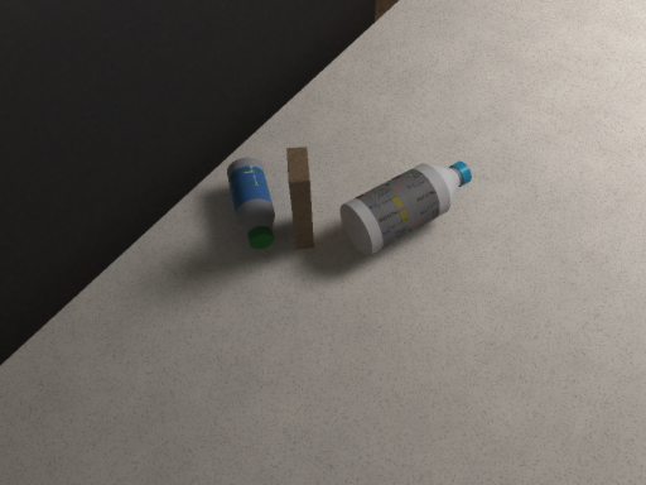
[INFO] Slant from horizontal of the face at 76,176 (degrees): 90
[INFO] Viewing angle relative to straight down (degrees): 33
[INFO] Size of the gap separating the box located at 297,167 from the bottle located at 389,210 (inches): 1.4
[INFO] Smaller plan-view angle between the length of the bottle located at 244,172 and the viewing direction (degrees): 13
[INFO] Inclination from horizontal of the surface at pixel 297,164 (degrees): 0
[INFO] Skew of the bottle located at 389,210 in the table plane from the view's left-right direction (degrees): 32
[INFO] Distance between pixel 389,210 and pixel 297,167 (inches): 4.8
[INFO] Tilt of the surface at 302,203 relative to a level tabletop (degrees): 90
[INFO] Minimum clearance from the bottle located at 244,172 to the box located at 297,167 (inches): 0.9
